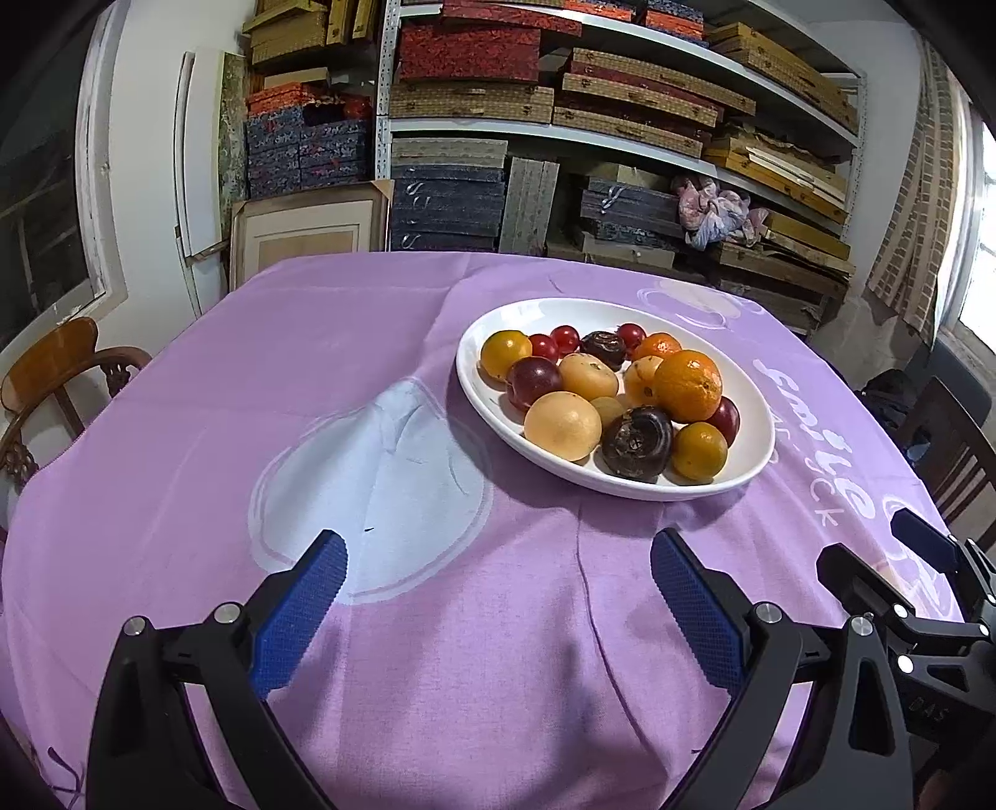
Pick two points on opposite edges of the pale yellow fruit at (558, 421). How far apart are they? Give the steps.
Real size ≈ 4.6 cm
Edges: (531, 406), (598, 443)
Size in pixels = √((598 - 531)² + (443 - 406)²) = 77 px
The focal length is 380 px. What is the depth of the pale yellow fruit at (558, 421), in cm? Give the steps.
Depth = focal length × real size / size in pixels = 380 × 4.6 / 77 = 22.7 cm
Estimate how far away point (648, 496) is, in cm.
19.6
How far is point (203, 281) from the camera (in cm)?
105.0
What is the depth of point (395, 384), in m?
0.261
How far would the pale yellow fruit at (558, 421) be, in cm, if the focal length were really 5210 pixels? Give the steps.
Depth = focal length × real size / size in pixels = 5210 × 4.6 / 77 = 311.2 cm
